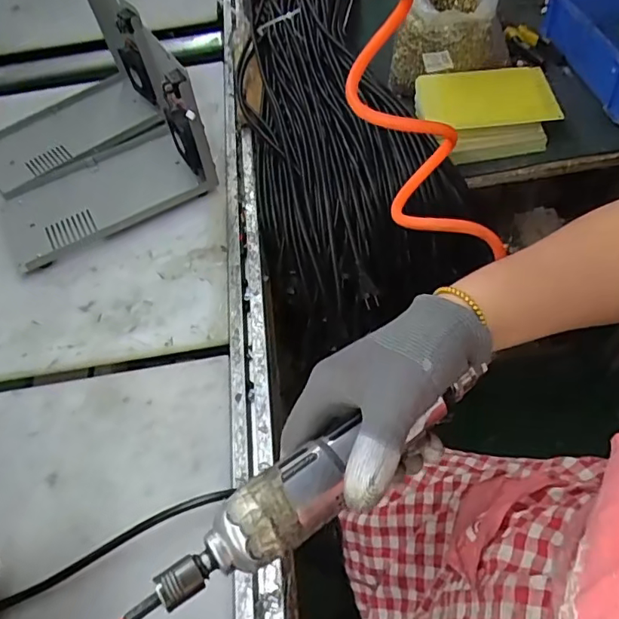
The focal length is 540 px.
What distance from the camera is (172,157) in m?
0.756

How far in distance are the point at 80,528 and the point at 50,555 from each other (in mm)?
29

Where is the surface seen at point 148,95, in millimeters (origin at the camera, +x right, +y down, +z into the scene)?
(-236, -315, 792)

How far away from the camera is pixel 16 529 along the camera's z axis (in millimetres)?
512

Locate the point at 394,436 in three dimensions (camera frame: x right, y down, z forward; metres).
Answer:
(0.044, 0.064, 0.277)

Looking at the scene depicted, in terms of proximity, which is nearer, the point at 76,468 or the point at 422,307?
the point at 422,307

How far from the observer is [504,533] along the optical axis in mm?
450

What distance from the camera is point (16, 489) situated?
1.748ft

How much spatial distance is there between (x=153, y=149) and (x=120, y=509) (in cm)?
48.4

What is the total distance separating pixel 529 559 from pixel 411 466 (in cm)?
15.6

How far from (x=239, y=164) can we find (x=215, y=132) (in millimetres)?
74

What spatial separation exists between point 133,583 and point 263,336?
0.833ft

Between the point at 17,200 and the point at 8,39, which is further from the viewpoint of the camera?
the point at 8,39

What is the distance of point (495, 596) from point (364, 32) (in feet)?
2.991

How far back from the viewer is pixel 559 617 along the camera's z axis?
0.258 metres

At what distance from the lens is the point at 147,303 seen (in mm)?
640

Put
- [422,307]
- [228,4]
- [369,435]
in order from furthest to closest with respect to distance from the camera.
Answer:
[228,4], [422,307], [369,435]

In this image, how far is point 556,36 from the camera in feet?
2.770

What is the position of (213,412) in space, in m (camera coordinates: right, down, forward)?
(-0.096, 0.103, 0.553)

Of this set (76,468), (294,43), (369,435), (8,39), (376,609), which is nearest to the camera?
(369,435)

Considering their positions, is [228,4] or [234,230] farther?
[228,4]

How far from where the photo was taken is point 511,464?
578 millimetres

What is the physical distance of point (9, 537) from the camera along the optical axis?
1.663 ft
